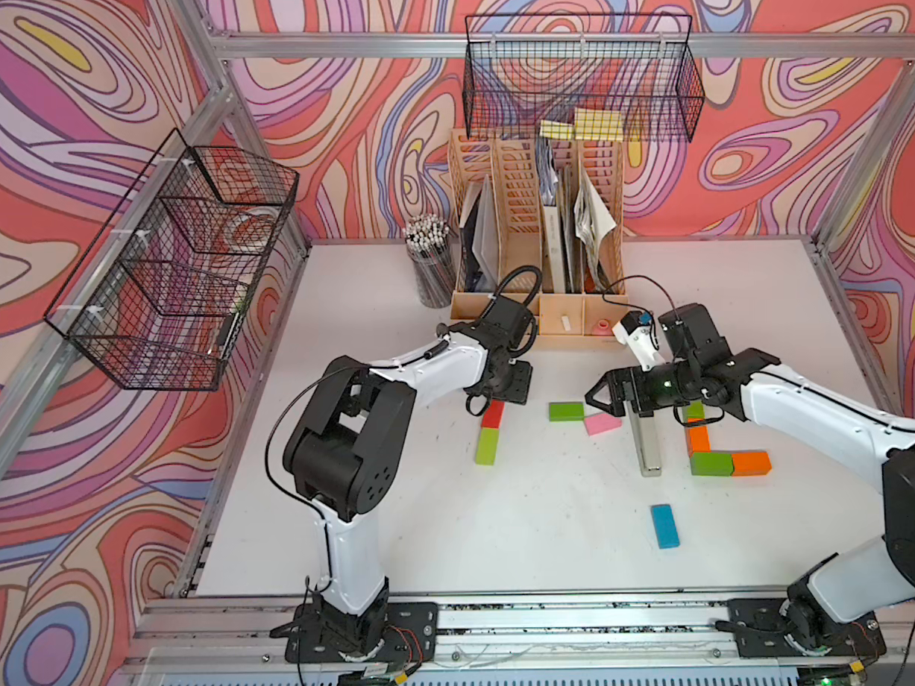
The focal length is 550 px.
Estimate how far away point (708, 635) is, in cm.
76.3
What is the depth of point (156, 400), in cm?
80.5
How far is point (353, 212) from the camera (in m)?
1.202
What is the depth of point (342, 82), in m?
0.980
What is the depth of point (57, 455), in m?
0.649
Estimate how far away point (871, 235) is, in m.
1.109
